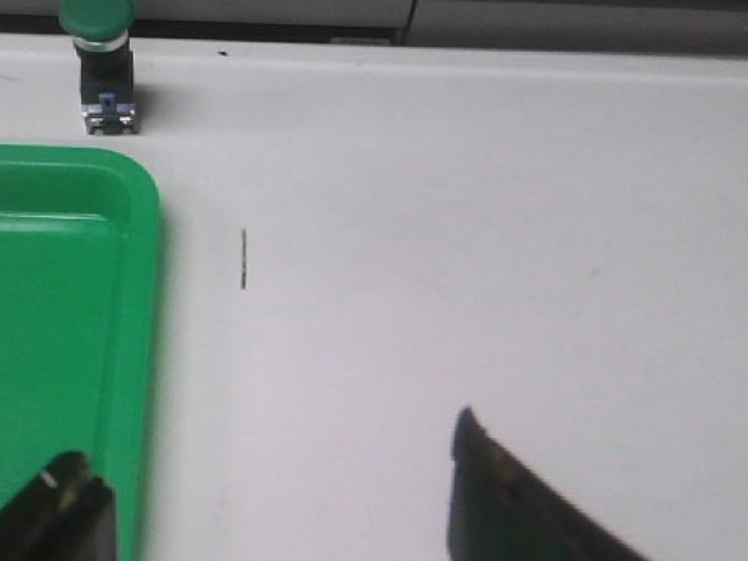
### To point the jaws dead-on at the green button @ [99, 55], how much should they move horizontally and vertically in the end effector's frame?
Shift 8.9 cm to the left and 3.7 cm up.

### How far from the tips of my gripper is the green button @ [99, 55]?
About 34.5 cm from the green button @ [99, 55].

